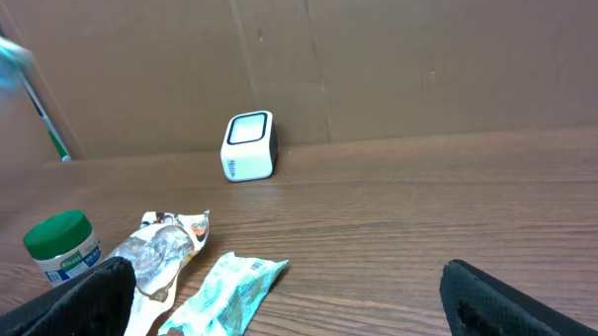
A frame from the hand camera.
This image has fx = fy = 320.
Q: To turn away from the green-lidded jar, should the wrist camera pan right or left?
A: Right.
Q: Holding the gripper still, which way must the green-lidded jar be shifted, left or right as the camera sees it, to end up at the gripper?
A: Right.
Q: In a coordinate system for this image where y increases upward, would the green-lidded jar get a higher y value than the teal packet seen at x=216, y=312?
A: Yes.
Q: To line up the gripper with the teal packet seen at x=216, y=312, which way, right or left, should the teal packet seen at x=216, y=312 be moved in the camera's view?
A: Right.
